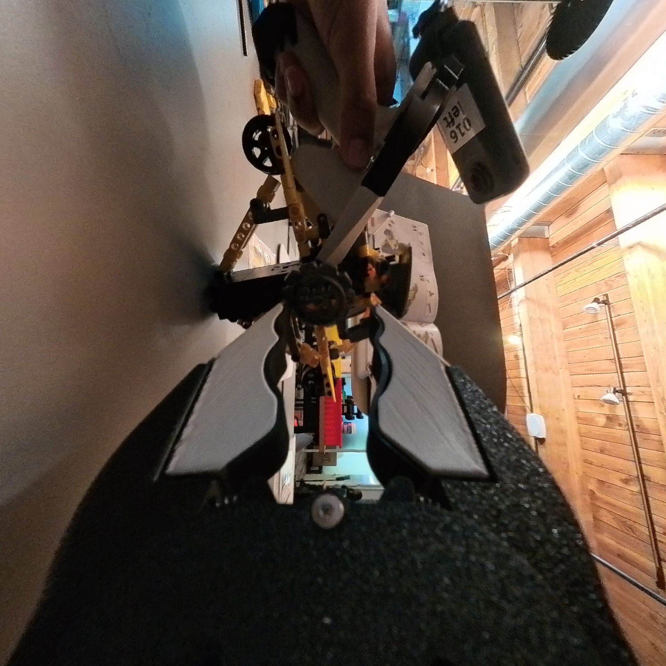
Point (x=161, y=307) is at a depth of fourteen centimetres.
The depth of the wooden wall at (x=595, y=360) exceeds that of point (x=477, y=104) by two hundred sixty-three centimetres.
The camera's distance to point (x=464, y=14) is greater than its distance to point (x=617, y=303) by two hundred thirteen centimetres.
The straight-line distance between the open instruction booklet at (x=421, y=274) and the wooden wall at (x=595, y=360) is three hundred forty-four centimetres.
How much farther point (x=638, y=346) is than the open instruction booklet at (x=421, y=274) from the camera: one hundred ninety-four centimetres.
